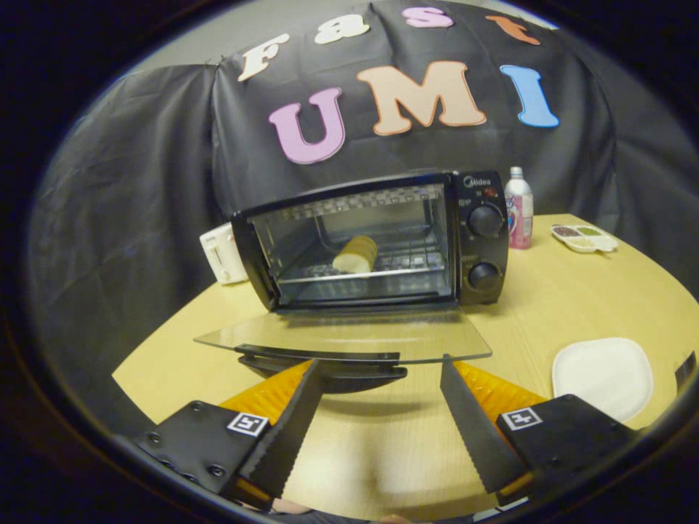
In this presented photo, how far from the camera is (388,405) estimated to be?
185 mm

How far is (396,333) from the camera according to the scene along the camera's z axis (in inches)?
11.18

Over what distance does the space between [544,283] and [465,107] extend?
0.600 meters

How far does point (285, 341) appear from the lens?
317 mm

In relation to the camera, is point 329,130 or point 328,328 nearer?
point 328,328

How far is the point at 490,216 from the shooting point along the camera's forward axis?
0.207 m

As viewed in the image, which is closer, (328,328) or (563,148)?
(328,328)

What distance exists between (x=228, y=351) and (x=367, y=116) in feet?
2.507

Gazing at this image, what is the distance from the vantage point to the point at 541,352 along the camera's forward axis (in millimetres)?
178

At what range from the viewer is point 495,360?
0.645ft

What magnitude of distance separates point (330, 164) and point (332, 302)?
0.583 meters

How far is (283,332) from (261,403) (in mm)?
263

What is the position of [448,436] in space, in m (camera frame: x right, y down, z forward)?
(0.076, 0.168, 0.134)

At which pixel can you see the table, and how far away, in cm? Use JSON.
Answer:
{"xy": [566, 291], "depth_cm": 25.0}

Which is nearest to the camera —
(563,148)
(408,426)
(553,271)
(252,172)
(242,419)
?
(242,419)

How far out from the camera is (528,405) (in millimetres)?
61

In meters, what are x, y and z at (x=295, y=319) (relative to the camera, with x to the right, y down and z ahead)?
(-0.088, 0.105, 0.366)

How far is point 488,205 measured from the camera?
0.209 meters
